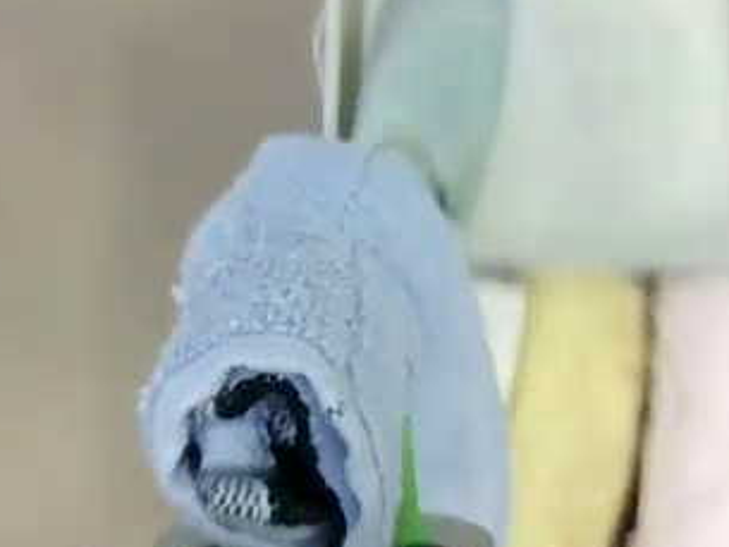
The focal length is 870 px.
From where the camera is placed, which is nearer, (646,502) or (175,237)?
(646,502)

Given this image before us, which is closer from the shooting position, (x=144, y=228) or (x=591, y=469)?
(x=591, y=469)

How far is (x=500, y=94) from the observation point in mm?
532

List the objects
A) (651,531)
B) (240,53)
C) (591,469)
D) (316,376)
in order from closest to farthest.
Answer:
1. (316,376)
2. (651,531)
3. (591,469)
4. (240,53)

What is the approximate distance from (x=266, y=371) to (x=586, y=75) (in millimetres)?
499

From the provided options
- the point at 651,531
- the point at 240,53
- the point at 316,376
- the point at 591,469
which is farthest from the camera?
the point at 240,53

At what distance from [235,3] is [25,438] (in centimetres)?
33.4

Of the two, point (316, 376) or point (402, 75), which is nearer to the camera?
point (316, 376)

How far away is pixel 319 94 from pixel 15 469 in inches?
13.22

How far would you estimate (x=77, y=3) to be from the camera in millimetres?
560

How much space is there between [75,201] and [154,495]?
0.680 feet

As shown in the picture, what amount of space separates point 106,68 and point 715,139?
41.4cm

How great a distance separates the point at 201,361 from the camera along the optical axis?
9.1cm

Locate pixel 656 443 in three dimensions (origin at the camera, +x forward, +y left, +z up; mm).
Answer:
(436, -155, -90)

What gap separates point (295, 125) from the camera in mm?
556

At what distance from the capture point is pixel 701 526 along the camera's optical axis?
411mm

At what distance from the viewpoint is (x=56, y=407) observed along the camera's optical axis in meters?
0.566

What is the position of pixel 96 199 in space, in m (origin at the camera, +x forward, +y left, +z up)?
(0.562, 0.180, 0.049)

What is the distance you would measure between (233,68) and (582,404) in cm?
30.8

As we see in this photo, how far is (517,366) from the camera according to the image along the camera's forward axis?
19.09 inches

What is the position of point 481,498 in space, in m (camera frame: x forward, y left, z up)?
(0.173, -0.024, -0.046)

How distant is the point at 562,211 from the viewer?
1.794ft

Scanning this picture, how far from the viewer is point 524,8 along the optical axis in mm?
545
